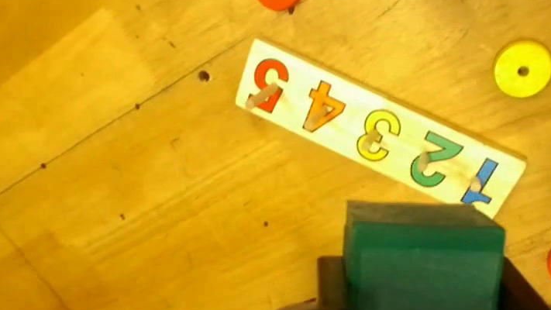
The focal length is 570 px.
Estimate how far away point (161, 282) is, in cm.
55.5
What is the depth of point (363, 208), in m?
0.171
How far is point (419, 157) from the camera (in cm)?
41.7
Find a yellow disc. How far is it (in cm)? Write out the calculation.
Location: (525, 64)
Endpoints: (524, 40), (524, 97)
Size in the image = 97 - 40 = 57 px
Actual size ≈ 3.7 cm
Distance from the camera = focal length × actual size / size in the image = 570 × 3.7 / 57 = 37.0 cm
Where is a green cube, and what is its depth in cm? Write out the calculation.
Location: (421, 248)
Endpoints: (347, 279), (500, 282)
Size in the image = √((500 - 347)² + (282 - 279)²) = 153 px
Actual size ≈ 4.0 cm
Distance from the camera = focal length × actual size / size in the image = 570 × 4.0 / 153 = 14.9 cm
